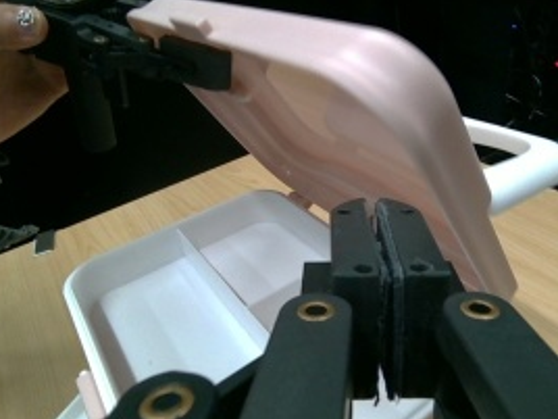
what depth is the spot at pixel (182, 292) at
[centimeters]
30.7 cm, roughly.
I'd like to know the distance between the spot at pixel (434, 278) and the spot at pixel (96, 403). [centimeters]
About 19.5 cm, straight-line.
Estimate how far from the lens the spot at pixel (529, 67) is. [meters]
1.733 m, roughly.
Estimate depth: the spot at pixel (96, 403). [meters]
Around 0.217 m.
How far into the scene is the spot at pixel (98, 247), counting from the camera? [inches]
22.3 in from the camera.
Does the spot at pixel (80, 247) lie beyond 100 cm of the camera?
No.
